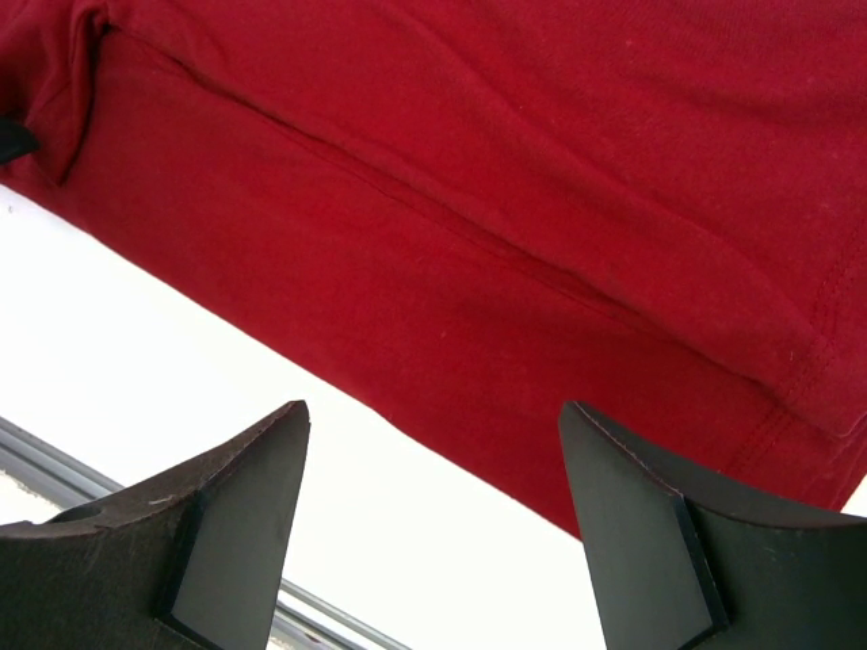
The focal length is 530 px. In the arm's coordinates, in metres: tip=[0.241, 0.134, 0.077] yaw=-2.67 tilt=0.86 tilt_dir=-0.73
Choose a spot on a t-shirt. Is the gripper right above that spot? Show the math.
T-shirt: pixel (489, 213)
Spot straight below the gripper: (511, 372)
Offset right in the picture ≈ -0.007 m
Offset up in the picture ≈ 0.065 m
Picture right, in the arm's axes = (cos(yaw), sin(yaw)) = (cos(-2.67), sin(-2.67)) = (-0.891, -0.454)
Picture up, in the arm's axes = (-sin(yaw), cos(yaw)) = (0.454, -0.891)
Move = offset right × picture right + offset up × picture up = -0.007 × (-0.891, -0.454) + 0.065 × (0.454, -0.891) = (0.036, -0.055) m
Goal = tip + move = (0.241, 0.134) + (0.036, -0.055) = (0.277, 0.079) m
Distance to move = √(0.036² + (-0.055)²) = 0.066 m
Lined up (within 0.02 m)? 0.066 ≥ 0.02, so no
